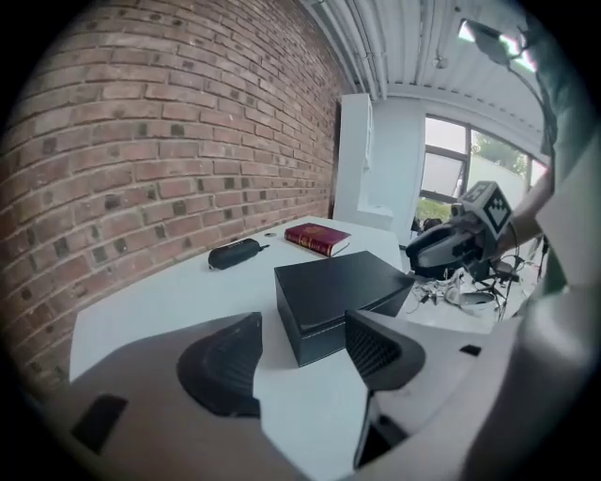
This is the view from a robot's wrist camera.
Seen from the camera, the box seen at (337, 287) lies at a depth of 7.2 in.
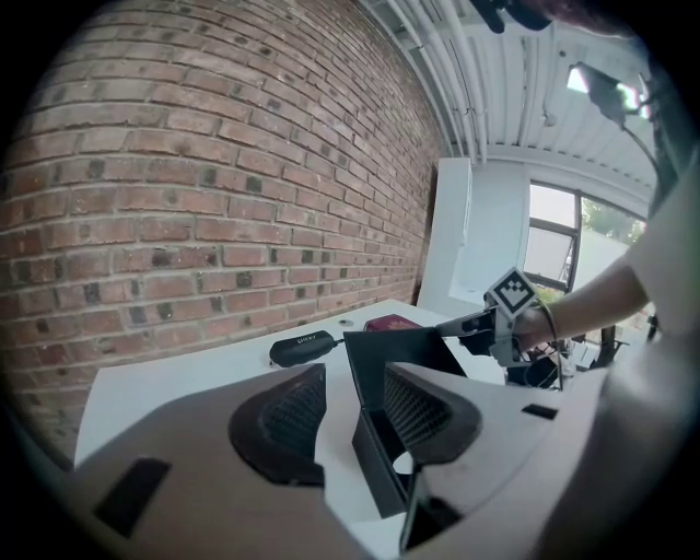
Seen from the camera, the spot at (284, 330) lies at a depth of 19.1 in.
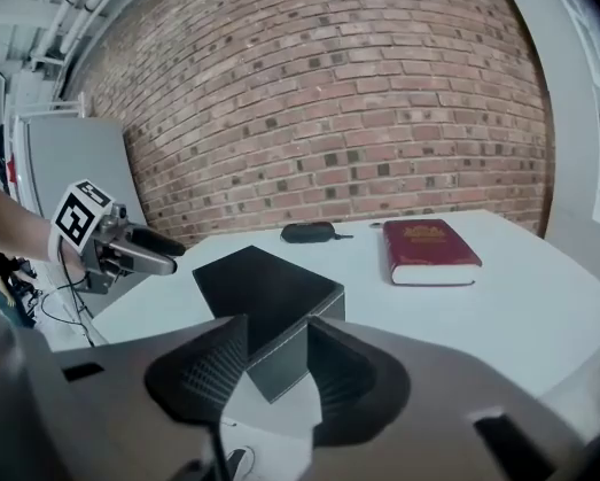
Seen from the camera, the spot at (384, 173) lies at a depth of 22.2 in.
